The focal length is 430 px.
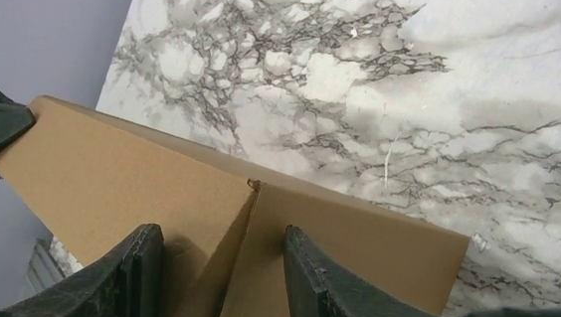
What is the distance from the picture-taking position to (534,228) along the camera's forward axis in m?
0.246

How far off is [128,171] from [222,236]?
70 mm

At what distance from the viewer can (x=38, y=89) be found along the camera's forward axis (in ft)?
2.174

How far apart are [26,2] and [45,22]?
3.7 cm

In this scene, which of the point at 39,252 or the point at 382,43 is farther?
the point at 39,252

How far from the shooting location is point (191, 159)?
0.160 meters

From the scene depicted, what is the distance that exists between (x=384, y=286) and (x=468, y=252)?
3.51 inches

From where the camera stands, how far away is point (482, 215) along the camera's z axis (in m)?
0.265

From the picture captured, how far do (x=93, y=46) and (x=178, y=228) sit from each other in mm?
661

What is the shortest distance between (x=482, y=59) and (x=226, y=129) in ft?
0.798

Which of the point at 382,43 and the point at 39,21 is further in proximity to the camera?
the point at 39,21

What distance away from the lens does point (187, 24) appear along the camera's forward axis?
54.6 centimetres

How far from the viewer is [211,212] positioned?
0.141m

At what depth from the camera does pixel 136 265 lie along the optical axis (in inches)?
4.07

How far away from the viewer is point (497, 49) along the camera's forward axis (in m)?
0.285

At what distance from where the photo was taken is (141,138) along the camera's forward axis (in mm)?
188

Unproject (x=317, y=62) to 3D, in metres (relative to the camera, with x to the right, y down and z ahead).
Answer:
(0.031, -0.083, 0.383)

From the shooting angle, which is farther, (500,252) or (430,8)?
(430,8)

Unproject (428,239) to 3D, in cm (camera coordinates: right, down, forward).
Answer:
(7.5, 4.2, 22.6)

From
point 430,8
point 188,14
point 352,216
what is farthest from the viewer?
point 188,14

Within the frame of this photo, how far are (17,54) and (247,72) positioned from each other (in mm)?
420

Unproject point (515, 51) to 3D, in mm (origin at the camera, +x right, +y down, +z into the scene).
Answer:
(141, -65, 277)

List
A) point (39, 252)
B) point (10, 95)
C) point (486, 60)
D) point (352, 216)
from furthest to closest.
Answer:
point (39, 252)
point (10, 95)
point (486, 60)
point (352, 216)
